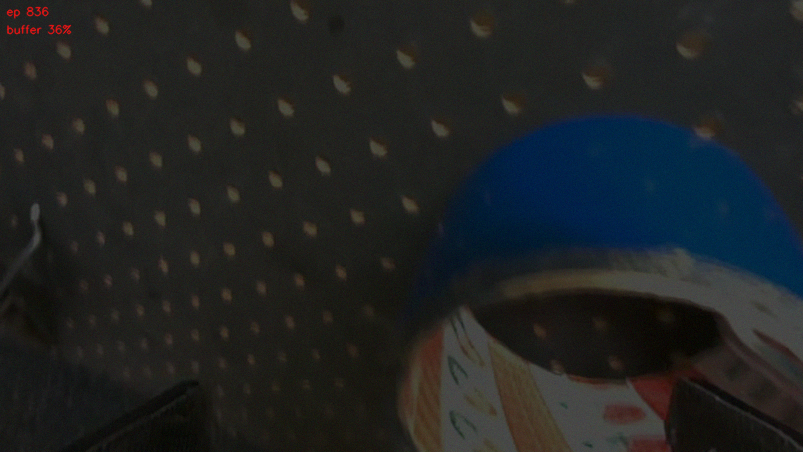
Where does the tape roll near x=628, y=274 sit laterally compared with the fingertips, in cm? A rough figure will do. Right: 3 centimetres
